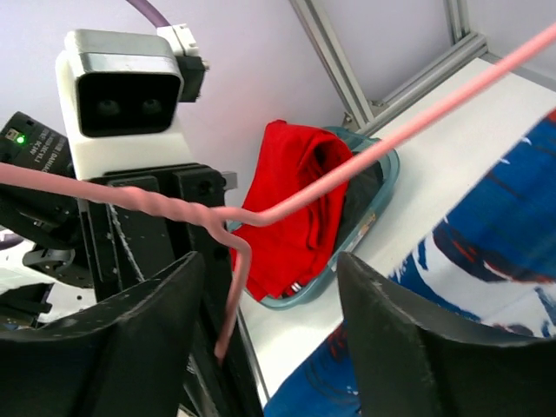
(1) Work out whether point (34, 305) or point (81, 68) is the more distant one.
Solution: point (34, 305)
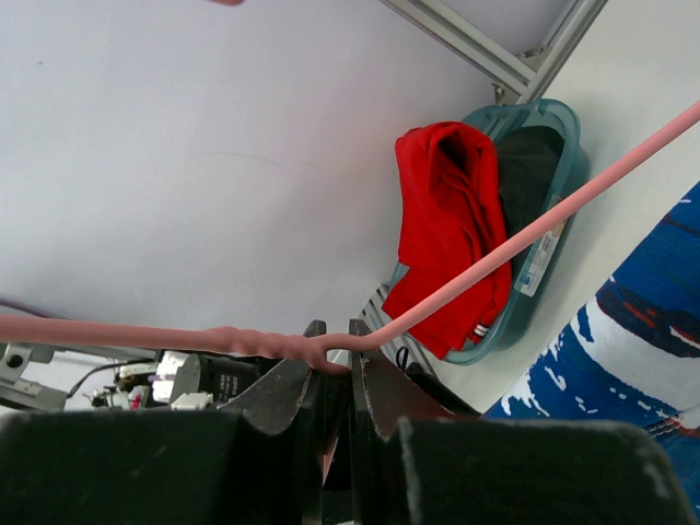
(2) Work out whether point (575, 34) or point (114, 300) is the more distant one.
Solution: point (114, 300)
